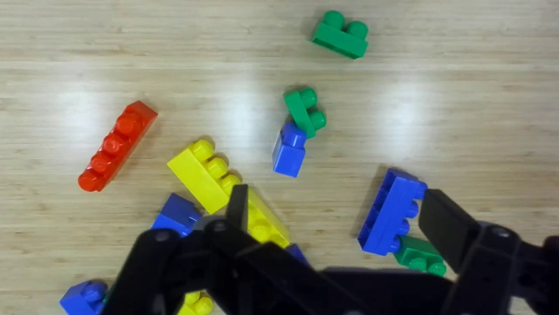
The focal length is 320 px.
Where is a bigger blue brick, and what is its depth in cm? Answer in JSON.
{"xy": [395, 206], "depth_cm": 44.9}
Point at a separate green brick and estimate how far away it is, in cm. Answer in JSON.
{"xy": [342, 40], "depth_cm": 37.3}
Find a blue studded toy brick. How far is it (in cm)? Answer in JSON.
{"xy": [288, 155], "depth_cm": 39.6}
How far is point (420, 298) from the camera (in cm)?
8.6
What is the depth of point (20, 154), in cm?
44.8
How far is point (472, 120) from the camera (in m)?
0.448
